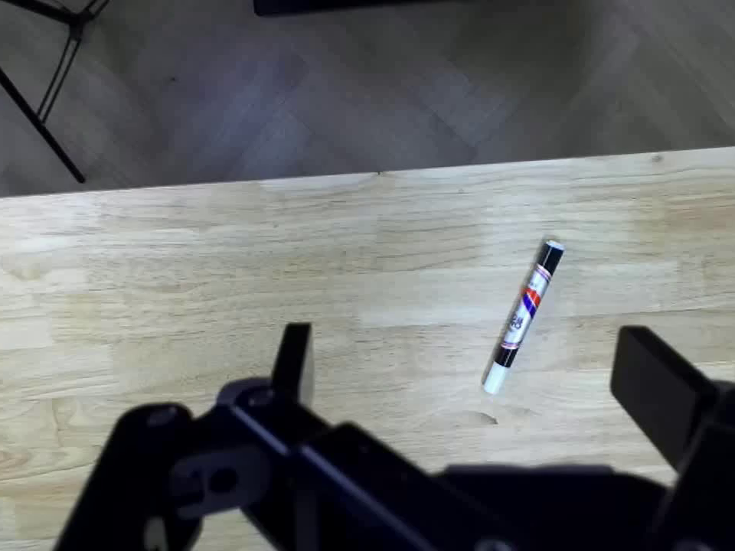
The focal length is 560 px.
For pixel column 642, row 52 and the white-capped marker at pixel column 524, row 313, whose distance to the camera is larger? pixel column 642, row 52
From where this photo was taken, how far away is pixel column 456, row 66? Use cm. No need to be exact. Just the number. 114
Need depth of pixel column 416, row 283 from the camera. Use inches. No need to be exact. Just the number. 20
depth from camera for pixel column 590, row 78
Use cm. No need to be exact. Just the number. 114
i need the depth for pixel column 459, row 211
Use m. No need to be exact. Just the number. 0.48
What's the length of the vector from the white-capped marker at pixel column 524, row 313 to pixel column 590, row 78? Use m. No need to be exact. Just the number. 0.84
